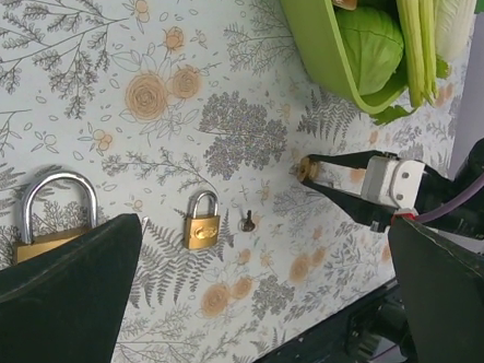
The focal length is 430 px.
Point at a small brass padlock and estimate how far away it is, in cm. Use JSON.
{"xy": [201, 229], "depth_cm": 42.1}
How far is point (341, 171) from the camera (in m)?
0.601
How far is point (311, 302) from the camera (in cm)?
62.3
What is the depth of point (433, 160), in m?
0.836
